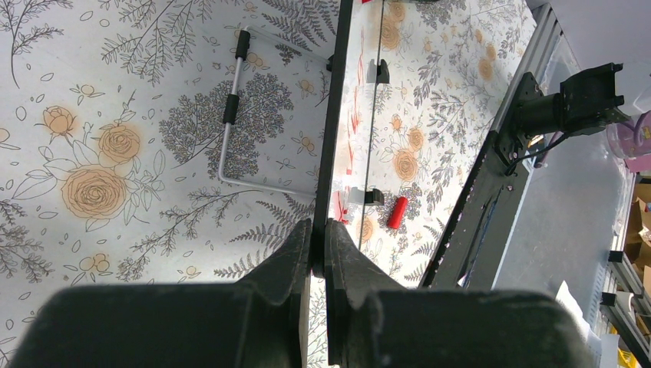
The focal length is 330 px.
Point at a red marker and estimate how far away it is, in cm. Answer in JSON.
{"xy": [394, 221], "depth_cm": 39.2}
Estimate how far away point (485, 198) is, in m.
0.51
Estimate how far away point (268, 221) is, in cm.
31.4
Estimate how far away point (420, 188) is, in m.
0.43
